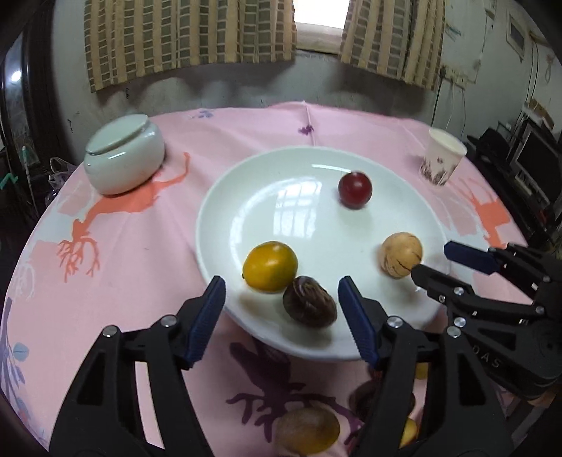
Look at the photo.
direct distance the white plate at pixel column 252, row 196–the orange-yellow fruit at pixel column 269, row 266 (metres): 0.11
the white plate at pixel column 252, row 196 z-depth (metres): 0.24
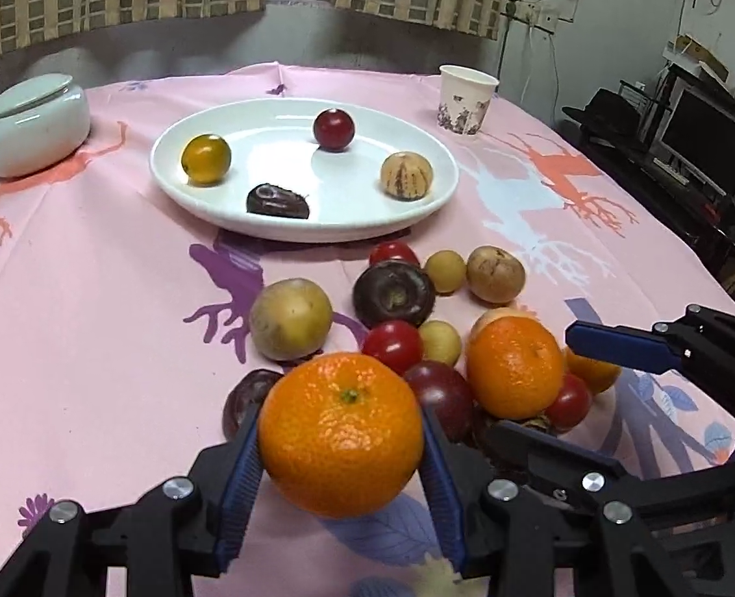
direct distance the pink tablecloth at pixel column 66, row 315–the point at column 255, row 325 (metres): 0.12
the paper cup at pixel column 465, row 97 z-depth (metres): 0.41
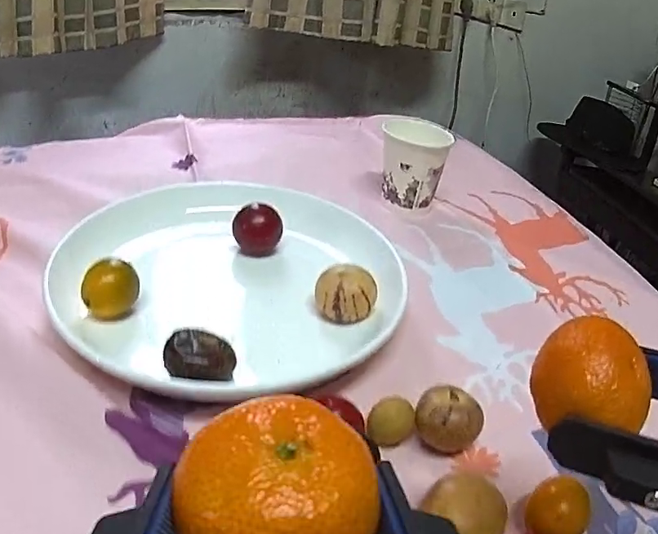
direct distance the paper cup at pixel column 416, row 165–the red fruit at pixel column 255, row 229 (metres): 0.18
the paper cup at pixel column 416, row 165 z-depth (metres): 0.47
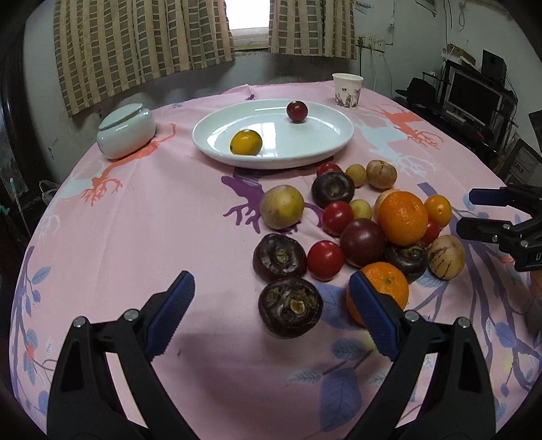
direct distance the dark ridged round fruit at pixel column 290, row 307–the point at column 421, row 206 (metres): 0.13
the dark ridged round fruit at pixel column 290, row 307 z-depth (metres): 0.12
